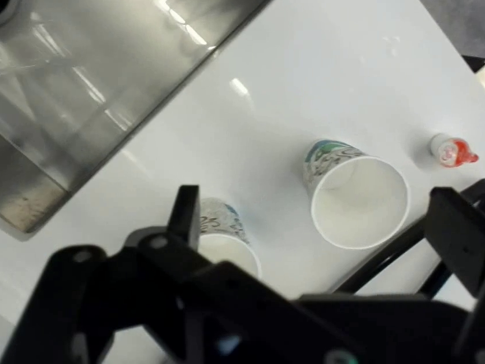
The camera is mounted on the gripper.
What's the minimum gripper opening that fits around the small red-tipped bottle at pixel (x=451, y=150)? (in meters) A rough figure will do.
0.03 m
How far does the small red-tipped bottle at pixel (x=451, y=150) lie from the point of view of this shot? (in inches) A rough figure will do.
18 in
